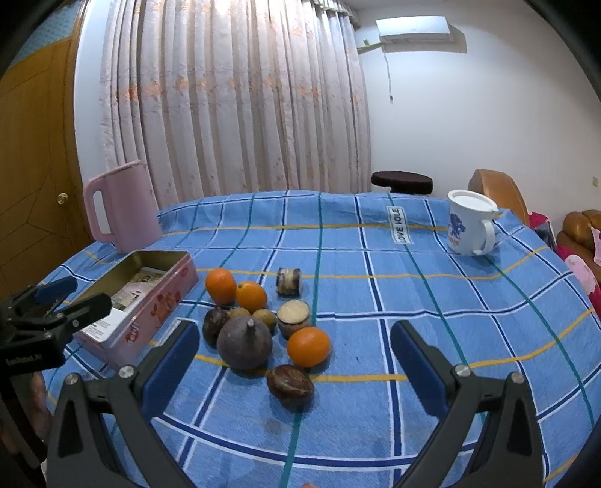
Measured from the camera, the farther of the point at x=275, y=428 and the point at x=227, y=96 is the point at x=227, y=96.
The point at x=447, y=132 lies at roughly 1.739 m from the camera.
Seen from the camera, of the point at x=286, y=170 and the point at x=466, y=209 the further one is the point at x=286, y=170.
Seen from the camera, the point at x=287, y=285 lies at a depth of 0.277 m.
